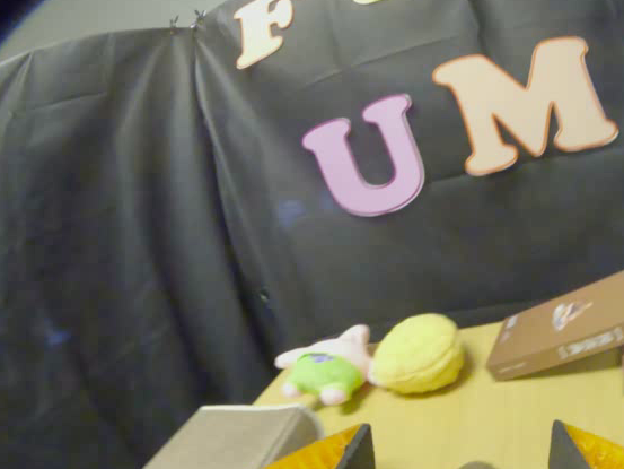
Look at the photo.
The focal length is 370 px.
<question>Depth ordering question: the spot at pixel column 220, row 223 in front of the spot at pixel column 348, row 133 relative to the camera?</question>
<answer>no</answer>
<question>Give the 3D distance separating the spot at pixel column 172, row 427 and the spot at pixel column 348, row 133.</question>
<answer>Roughly 1010 mm in a straight line.</answer>
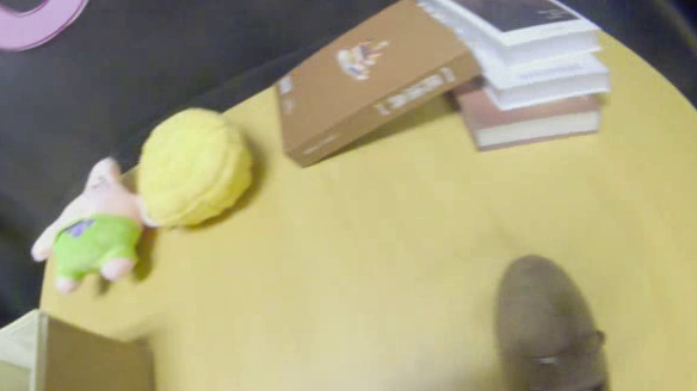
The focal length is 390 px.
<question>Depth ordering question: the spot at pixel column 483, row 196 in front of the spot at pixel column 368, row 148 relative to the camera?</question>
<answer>yes</answer>
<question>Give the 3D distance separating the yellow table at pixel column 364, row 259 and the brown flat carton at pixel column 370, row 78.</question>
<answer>Roughly 240 mm in a straight line.</answer>
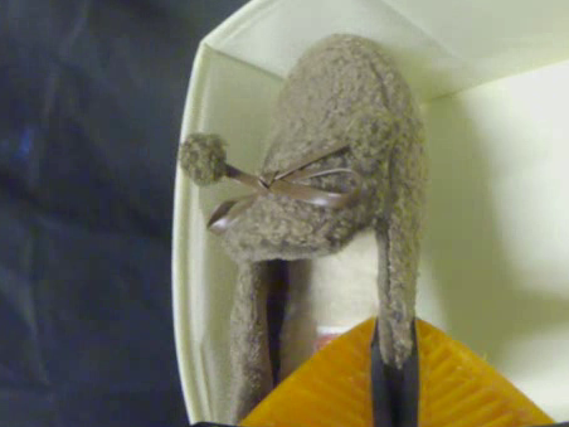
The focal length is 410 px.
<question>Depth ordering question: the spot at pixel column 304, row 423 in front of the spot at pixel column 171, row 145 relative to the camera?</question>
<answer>yes</answer>
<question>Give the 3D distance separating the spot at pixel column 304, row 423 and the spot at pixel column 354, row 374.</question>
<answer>Roughly 27 mm in a straight line.</answer>
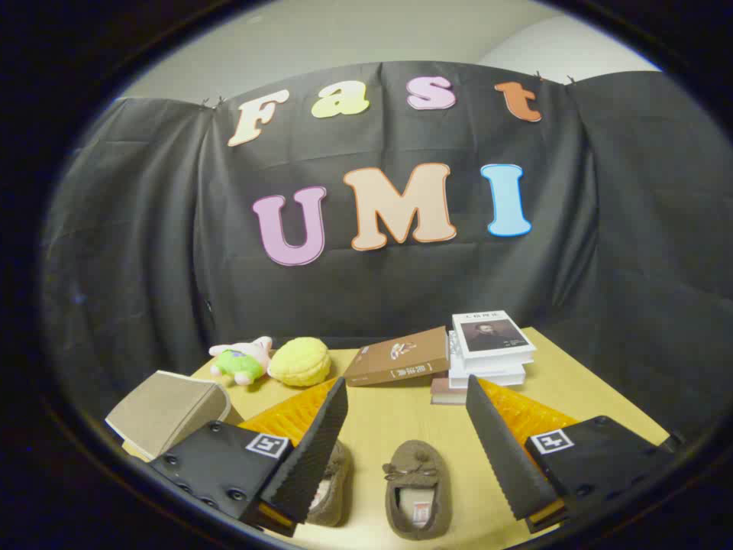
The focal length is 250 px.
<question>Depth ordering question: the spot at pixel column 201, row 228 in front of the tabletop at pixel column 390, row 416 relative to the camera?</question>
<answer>no</answer>
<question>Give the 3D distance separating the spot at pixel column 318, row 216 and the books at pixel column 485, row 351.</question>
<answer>Roughly 728 mm in a straight line.</answer>
